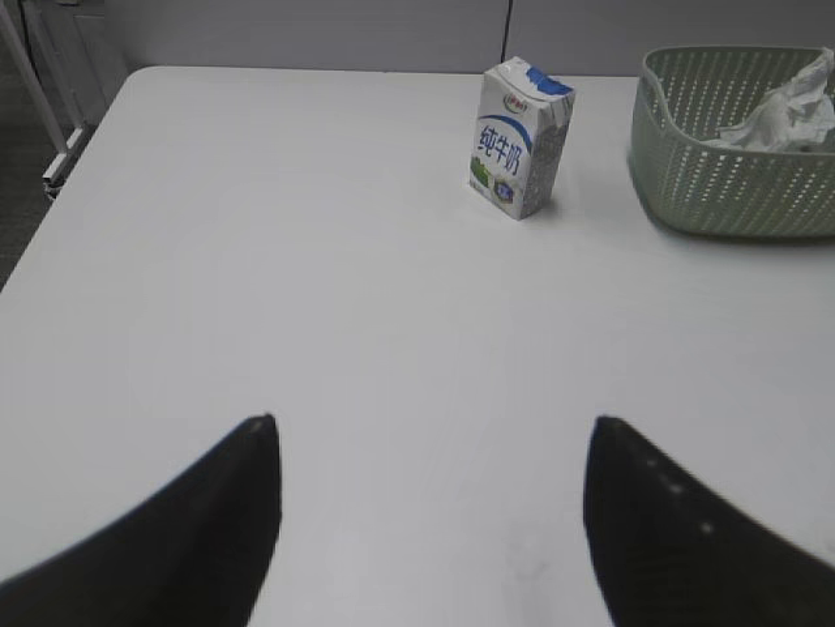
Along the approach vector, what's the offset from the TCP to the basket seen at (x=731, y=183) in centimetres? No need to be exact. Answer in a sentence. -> It's 36cm.
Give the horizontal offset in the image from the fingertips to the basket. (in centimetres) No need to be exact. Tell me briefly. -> Around 22cm right.
